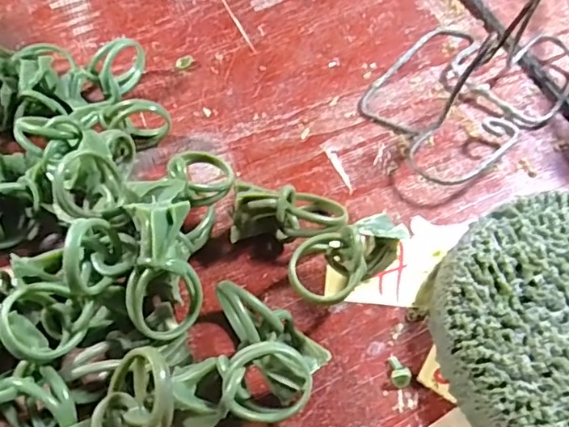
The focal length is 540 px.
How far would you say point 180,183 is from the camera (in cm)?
19.6

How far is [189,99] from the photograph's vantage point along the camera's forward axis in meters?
0.269

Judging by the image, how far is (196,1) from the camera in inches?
12.24

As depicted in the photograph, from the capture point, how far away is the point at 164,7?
30.9 centimetres

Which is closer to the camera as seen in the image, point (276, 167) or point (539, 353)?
point (539, 353)

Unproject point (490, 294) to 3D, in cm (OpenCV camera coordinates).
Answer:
(7.0, 2.8, 18.4)

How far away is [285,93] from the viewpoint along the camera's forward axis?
26.8 centimetres

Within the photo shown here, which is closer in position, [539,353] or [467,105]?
[539,353]

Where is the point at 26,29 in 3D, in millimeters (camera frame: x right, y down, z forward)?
(-144, -103, 301)

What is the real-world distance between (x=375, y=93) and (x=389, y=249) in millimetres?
92

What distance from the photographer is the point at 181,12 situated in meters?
0.305

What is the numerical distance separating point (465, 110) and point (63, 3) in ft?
0.767

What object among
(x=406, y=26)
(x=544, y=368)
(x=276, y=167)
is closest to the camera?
(x=544, y=368)

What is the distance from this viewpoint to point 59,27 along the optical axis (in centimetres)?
30.3

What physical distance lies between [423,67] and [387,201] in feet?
0.280

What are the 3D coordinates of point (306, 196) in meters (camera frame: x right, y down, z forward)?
(0.009, -0.007, 0.227)

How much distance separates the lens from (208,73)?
10.97 inches

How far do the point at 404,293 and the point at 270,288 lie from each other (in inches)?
2.05

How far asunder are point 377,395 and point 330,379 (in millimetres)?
17

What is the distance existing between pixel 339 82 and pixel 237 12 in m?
0.078

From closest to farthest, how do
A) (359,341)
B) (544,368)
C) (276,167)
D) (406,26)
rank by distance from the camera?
1. (544,368)
2. (359,341)
3. (276,167)
4. (406,26)

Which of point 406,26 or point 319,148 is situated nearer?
point 319,148

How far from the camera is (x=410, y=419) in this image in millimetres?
184
